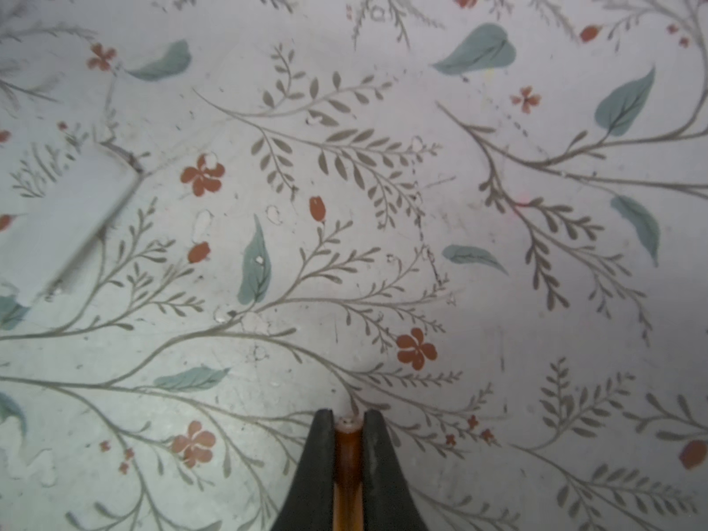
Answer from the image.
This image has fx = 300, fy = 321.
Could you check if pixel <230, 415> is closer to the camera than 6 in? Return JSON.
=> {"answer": true}
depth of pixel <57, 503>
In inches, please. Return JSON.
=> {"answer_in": 4.3}
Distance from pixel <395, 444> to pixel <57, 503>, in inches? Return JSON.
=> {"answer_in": 5.0}
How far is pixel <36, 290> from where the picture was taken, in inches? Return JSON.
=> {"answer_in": 4.2}
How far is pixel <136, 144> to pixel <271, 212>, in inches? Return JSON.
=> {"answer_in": 2.5}
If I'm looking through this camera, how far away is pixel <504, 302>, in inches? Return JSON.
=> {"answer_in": 4.5}
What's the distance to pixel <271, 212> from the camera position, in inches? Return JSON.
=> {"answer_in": 4.6}
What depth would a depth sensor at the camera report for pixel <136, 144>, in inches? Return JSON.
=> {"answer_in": 4.7}
